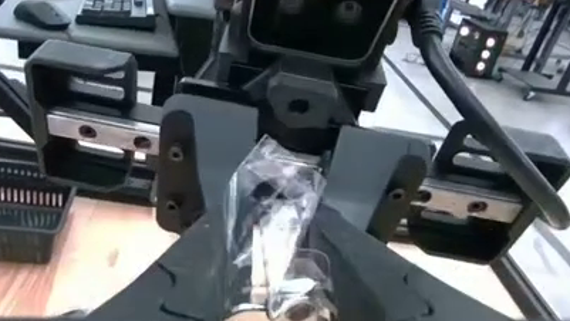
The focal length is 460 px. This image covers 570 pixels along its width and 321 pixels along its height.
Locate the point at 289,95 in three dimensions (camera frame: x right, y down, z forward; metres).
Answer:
(0.001, -0.022, 0.157)

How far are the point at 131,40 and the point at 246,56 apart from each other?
0.783 m

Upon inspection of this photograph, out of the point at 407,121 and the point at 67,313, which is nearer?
the point at 67,313

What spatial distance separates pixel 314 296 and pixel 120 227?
0.455 metres

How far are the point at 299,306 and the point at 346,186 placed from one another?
2.41 inches

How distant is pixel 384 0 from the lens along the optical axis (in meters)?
0.146

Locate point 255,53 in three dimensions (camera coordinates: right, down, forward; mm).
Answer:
(-11, -38, 163)

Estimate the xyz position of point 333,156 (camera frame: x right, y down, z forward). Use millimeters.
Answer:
(14, -1, 144)

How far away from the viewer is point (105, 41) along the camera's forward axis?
0.846 metres

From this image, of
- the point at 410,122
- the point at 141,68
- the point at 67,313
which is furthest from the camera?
the point at 410,122

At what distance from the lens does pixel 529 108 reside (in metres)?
4.268

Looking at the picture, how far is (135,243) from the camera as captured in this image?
1.591 ft

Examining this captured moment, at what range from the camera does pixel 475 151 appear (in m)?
0.175

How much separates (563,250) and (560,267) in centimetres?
16.2

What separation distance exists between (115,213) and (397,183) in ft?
1.436

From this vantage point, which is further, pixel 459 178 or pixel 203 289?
pixel 459 178

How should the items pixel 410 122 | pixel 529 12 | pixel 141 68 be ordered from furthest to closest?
pixel 529 12
pixel 410 122
pixel 141 68

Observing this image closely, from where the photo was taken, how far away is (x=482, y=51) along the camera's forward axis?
182.78 inches

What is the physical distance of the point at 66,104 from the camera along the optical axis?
0.157 meters

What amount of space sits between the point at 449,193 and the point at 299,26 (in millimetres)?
79

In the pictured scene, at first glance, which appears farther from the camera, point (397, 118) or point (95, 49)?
point (397, 118)

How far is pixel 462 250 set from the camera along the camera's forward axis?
0.190 m

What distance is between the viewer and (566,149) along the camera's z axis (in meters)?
3.629
